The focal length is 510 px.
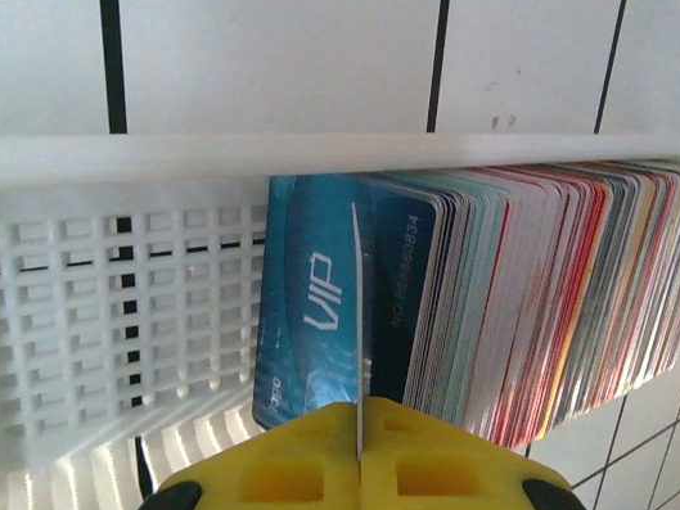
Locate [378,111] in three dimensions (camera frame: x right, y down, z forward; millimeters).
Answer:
(12, -45, 158)

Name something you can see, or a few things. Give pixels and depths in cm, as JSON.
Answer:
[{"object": "white lattice tray", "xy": [102, 299], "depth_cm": 12.9}, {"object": "single card", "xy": [355, 312], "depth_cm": 11.5}]

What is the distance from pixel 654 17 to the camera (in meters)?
0.22

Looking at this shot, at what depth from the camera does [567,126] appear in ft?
0.69

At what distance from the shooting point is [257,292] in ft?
0.50

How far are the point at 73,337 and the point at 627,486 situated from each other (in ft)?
1.39

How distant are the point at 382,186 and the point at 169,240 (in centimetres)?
5.9

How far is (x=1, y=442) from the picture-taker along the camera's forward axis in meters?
0.13

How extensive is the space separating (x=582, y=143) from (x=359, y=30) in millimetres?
123

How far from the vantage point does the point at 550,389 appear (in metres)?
0.16

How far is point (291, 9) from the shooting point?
13.3cm

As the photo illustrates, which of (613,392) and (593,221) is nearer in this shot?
(593,221)

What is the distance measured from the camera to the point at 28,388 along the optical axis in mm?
126

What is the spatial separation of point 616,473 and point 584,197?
325 mm

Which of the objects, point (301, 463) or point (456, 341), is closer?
point (301, 463)

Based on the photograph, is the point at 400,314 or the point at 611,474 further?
the point at 611,474

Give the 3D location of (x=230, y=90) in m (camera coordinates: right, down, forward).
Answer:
(-0.029, -0.043, 0.131)

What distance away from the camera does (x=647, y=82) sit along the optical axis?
0.768 ft
